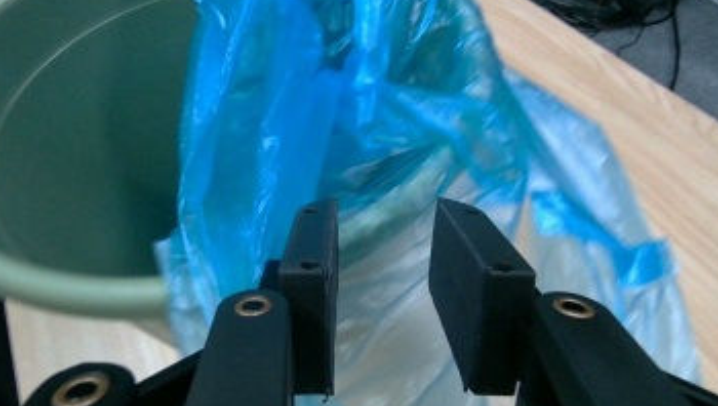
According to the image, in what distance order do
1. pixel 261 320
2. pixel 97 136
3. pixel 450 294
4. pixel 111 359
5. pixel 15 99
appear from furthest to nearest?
pixel 111 359, pixel 97 136, pixel 15 99, pixel 450 294, pixel 261 320

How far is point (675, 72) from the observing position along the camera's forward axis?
4.549ft

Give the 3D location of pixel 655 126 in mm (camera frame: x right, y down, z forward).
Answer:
(270, -70, 417)

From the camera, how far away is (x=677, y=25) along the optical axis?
152.0cm

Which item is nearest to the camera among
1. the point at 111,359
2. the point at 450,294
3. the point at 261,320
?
the point at 261,320

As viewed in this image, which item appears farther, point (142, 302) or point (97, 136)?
point (97, 136)

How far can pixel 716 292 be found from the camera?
12.66 inches

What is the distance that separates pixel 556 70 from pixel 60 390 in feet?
1.643

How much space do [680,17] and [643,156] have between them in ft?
5.011

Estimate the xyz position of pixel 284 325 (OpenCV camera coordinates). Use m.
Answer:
(-0.011, 0.018, 0.064)

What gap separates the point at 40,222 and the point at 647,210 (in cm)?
40.9

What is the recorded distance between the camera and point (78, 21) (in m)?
0.224

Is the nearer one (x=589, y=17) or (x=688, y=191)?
(x=688, y=191)

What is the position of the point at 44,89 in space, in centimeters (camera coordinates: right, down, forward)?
(-15.5, -5.6, 21.4)

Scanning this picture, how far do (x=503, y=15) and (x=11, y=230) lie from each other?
1.697ft

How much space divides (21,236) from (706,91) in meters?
1.668

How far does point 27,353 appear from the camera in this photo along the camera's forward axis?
298mm

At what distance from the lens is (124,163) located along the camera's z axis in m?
0.261

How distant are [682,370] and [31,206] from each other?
1.248 ft

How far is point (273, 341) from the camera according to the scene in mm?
61

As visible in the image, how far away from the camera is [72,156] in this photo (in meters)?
0.227

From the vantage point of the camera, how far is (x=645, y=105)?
433 mm

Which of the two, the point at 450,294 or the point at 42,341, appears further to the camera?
the point at 42,341
